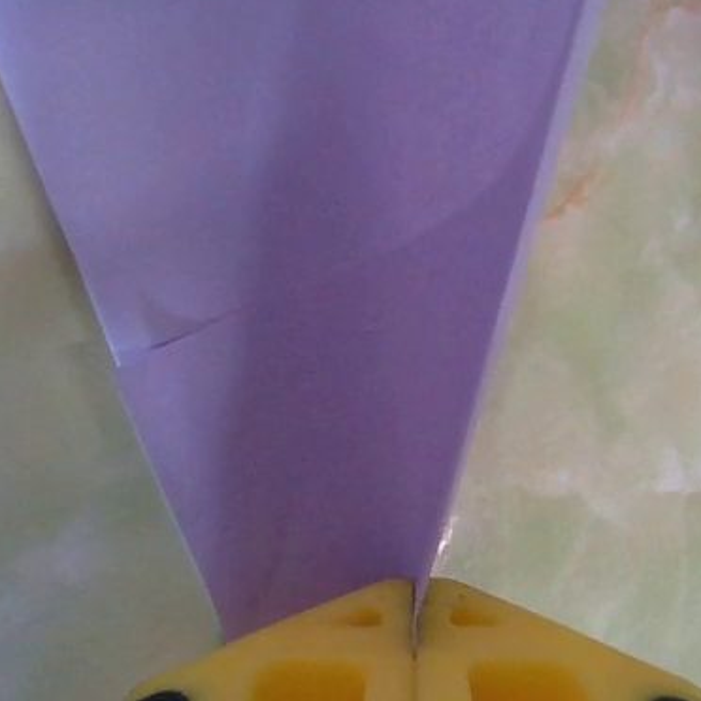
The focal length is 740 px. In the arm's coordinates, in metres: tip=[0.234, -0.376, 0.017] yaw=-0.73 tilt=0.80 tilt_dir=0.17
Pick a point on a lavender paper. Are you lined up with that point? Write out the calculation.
Lavender paper: pixel (291, 100)
Going straight down, the gripper lands at: (412, 570)
Error right in the picture ≈ -0.018 m
Error up in the picture ≈ 0.059 m
Picture right, in the arm's axes = (cos(yaw), sin(yaw)) = (cos(-0.73), sin(-0.73)) = (0.745, -0.667)
Picture up, in the arm's axes = (-sin(yaw), cos(yaw)) = (0.667, 0.745)
Move = error right · picture right + error up · picture up = -0.018 · (0.745, -0.667) + 0.059 · (0.667, 0.745) = (0.026, 0.056) m
Target = tip + move = (0.234, -0.376) + (0.026, 0.056) = (0.260, -0.320) m
Distance to move = √(0.026² + 0.056²) = 0.062 m
Lined up (within 0.02 m)? 0.062 ≥ 0.02, so no
